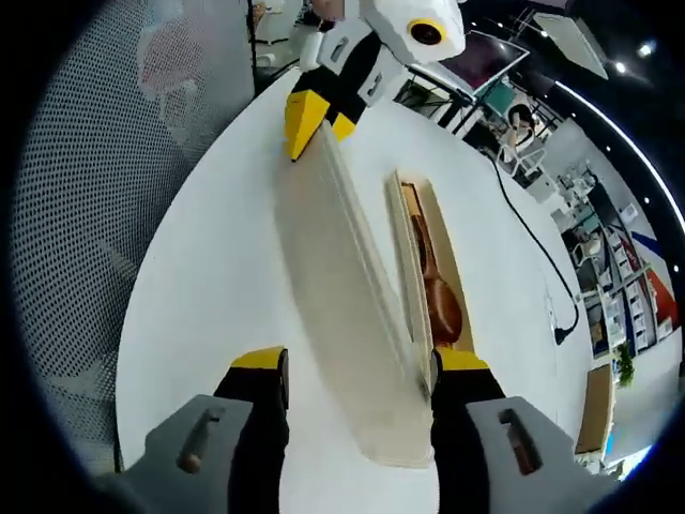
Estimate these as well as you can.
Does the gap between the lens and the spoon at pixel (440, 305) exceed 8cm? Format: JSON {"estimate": true}
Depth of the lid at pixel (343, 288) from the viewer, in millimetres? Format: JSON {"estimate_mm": 116}
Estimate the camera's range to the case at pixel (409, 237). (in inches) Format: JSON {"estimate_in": 7.8}
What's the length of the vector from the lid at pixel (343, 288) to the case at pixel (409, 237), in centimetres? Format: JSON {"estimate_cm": 10.3}
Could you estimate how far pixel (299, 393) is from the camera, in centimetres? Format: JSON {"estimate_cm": 11.6}
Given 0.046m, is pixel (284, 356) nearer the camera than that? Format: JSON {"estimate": false}
